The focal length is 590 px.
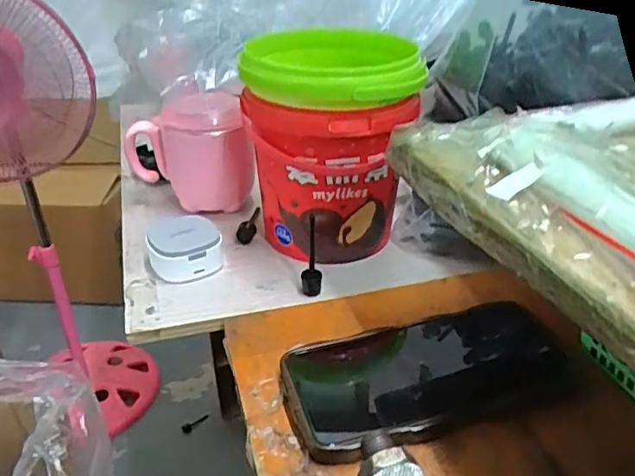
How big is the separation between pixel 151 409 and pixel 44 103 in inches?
28.17

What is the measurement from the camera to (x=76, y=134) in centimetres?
101.8

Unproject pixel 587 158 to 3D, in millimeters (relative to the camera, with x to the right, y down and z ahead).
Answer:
(122, -36, 264)

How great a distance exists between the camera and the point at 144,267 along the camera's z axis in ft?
1.49

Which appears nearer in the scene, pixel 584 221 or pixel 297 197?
pixel 584 221

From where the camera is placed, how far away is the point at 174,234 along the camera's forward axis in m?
0.45

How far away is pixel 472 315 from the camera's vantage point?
52.8 centimetres

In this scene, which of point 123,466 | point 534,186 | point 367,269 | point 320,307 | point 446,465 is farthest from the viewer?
point 123,466

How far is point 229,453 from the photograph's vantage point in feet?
3.84

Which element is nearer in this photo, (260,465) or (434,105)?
(260,465)

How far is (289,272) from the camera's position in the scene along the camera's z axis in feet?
1.47

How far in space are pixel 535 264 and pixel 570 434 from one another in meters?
0.14

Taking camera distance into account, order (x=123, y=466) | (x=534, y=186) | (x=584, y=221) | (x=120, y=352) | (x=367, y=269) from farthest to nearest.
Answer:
1. (x=120, y=352)
2. (x=123, y=466)
3. (x=367, y=269)
4. (x=534, y=186)
5. (x=584, y=221)

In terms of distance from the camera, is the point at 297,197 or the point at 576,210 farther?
the point at 297,197

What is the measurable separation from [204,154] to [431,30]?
9.15 inches

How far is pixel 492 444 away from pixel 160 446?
1.00 metres

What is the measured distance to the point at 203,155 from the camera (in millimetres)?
512

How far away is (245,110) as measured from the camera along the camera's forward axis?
0.42 meters

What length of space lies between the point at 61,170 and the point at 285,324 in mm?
1404

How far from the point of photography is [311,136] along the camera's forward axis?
396 mm

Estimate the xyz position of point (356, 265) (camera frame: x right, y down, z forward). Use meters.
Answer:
(0.031, 0.022, 0.466)

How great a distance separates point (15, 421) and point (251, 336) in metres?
0.47

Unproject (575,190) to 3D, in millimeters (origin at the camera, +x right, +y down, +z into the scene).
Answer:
(106, -20, 240)
